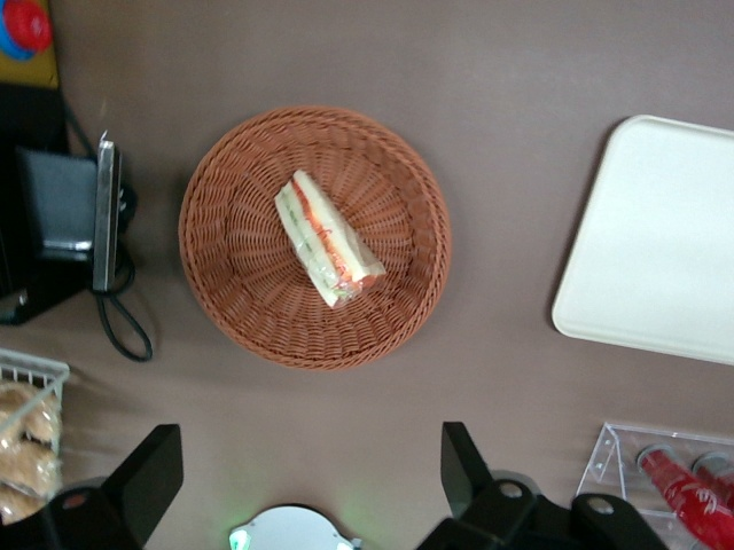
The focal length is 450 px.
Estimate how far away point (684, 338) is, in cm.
56.6
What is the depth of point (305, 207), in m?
0.454
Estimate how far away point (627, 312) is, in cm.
55.6
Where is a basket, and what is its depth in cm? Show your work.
Location: (231, 287)
Edge pixels: (179, 238), (451, 238)
Apparent size = 451 - 179 = 272 px
Physical size ≈ 29.0 cm
Distance from the camera = focal length × physical size / apparent size = 450 × 29.0 / 272 = 48.0 cm
